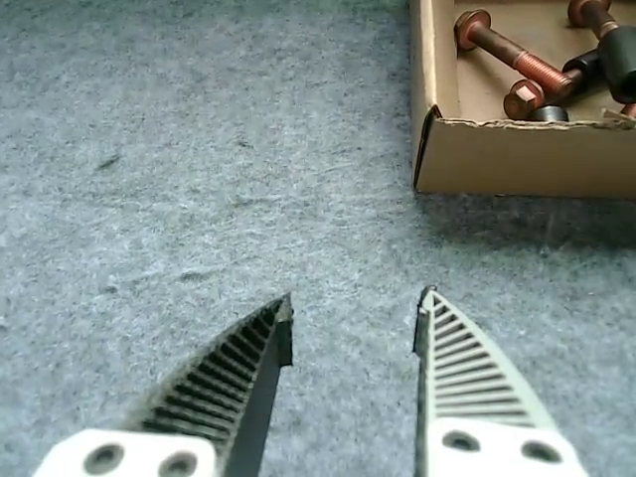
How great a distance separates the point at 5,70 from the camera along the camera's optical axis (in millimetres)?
268

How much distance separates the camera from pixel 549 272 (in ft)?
0.604

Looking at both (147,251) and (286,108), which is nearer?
(147,251)

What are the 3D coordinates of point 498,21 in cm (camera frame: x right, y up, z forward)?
(10.1, 12.2, 25.3)

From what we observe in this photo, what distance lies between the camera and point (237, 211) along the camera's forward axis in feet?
0.684

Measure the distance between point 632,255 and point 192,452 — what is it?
189 mm

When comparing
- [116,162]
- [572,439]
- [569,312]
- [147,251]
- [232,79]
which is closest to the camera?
[572,439]

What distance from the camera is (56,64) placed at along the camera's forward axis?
26.7cm

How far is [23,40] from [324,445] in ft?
0.979

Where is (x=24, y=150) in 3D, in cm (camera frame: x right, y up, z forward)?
(-15.4, 4.6, 23.6)

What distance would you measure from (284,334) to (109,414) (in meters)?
0.096

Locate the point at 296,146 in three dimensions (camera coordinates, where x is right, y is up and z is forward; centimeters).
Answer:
(-1.1, 4.6, 22.4)

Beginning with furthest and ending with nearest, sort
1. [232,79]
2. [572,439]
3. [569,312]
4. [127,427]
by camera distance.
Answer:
[232,79] > [569,312] > [572,439] > [127,427]

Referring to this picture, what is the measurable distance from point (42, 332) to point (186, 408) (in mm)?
134

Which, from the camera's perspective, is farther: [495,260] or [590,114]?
[590,114]

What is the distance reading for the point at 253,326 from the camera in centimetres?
11.5

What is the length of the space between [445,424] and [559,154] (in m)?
0.133

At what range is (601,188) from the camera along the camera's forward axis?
0.192 m

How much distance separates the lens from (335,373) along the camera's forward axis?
170 millimetres

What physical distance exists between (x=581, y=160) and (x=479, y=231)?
4.7 cm

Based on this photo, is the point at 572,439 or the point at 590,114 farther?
the point at 590,114

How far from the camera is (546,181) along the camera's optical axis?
190 mm

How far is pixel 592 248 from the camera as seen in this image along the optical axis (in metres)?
0.188
